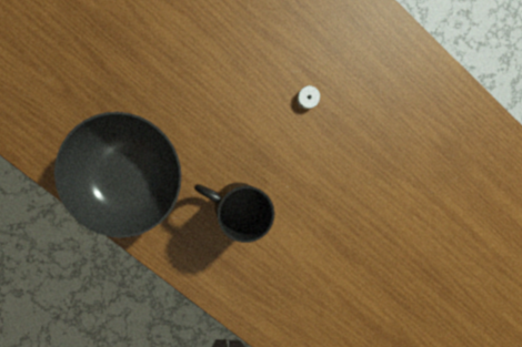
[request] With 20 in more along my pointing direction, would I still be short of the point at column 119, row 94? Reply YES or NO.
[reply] NO
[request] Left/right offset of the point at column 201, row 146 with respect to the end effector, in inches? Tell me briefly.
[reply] Approximately 0.7 in to the left.
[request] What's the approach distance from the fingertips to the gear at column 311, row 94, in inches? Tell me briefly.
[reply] Close to 14.2 in.
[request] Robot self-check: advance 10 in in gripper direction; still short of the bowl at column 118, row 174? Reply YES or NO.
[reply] YES
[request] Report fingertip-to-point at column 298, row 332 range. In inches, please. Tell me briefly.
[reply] Looks like 17.5 in.
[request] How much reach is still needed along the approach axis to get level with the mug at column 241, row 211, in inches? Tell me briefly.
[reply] 14.6 in along the approach axis.
